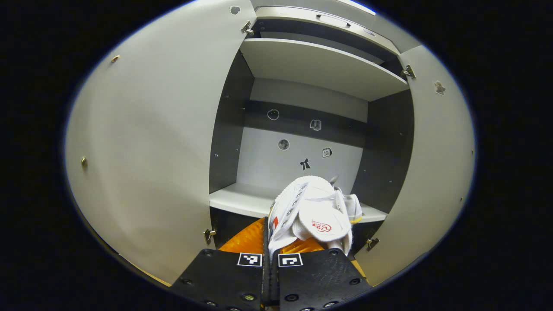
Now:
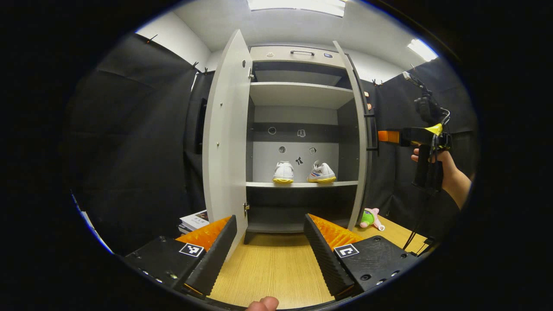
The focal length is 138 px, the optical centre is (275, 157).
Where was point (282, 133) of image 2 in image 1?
[287, 120]
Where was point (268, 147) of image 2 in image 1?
[264, 138]
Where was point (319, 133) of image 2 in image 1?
[339, 130]
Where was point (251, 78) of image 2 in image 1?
[248, 34]
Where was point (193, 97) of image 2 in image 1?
hidden
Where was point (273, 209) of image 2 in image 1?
hidden
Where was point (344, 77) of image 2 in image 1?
[389, 62]
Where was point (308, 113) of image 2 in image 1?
[330, 99]
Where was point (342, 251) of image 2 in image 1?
on the gripper
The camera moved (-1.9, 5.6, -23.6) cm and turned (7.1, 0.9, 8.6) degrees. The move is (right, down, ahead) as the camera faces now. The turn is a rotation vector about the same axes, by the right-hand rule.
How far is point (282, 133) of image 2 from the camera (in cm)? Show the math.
Match in image 1: (287, 120)
Lens distortion: too large to triangulate
Depth ~ 74.0 cm
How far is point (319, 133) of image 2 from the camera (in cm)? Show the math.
Match in image 1: (339, 130)
Lens distortion: too large to triangulate
Depth ~ 73.5 cm
